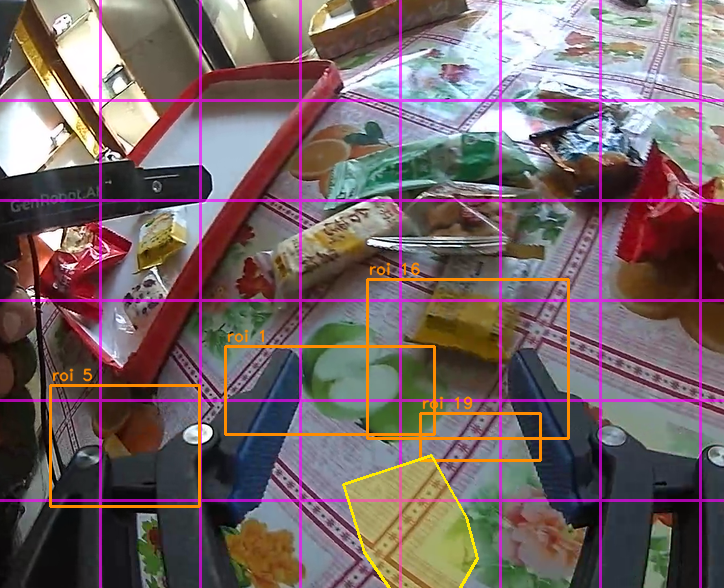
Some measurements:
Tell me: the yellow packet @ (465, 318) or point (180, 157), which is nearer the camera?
yellow packet @ (465, 318)
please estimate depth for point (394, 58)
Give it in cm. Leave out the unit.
33.6
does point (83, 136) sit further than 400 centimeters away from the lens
no
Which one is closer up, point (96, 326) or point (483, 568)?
point (483, 568)
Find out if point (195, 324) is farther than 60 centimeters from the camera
no
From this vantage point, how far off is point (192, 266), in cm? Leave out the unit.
23.3
